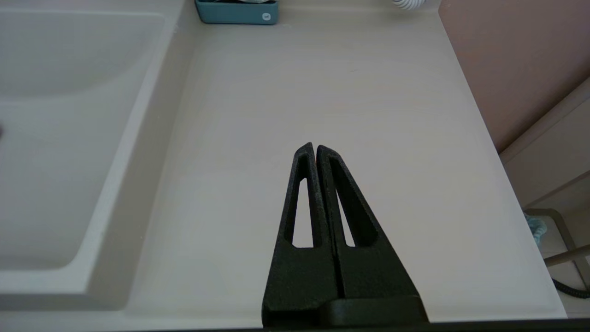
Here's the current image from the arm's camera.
What is the distance between the camera and the surface at (455, 45)? Answer: 56.2 cm
Estimate how far from the lens the bare counter at (323, 92) is. Answer: 39.2 cm
What distance separates the surface at (524, 53) from the camera? Answer: 57.9 cm
Give me the depth of the surface at (79, 162). Answer: 37.2 cm
what depth is the surface at (201, 269) at Answer: 27.0 cm
I'm wondering how far the surface at (231, 184) is from the bare counter at (323, 92). Answer: 17.4 cm
